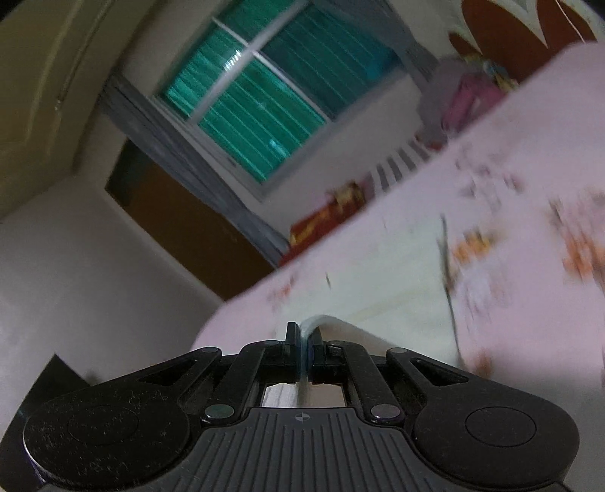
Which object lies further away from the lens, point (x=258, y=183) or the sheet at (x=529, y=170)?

point (x=258, y=183)

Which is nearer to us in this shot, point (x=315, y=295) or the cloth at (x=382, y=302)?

cloth at (x=382, y=302)

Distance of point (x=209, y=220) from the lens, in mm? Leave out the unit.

2456

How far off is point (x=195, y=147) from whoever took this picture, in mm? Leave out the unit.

2139

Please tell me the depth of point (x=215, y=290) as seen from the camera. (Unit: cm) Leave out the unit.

293.2

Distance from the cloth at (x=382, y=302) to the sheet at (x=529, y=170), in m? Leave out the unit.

0.346

